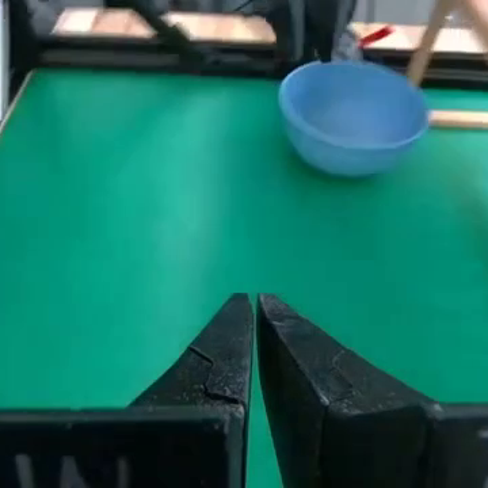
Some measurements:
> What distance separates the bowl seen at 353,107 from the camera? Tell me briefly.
From the viewpoint of this photo, the bowl seen at 353,107 is 49.3 cm away.
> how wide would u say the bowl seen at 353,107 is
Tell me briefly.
To fit around the bowl seen at 353,107, the fingers should spread 14.4 cm.
